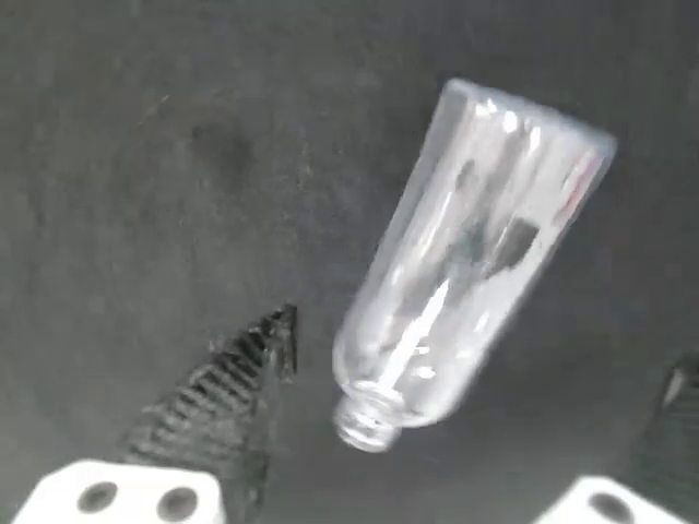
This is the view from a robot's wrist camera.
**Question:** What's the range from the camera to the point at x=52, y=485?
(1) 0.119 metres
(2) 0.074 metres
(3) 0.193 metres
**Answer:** 2

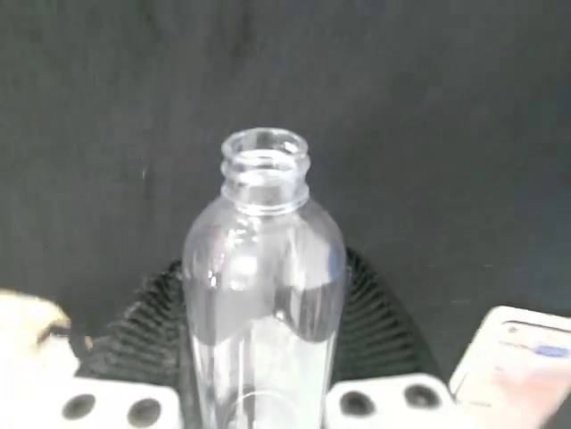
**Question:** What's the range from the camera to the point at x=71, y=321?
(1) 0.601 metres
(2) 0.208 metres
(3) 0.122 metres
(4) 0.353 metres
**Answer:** 2

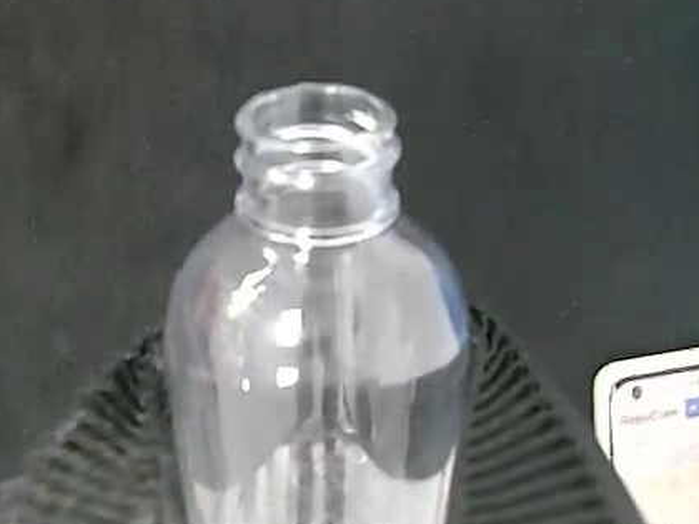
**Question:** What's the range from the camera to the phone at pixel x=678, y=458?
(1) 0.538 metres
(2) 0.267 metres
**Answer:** 2

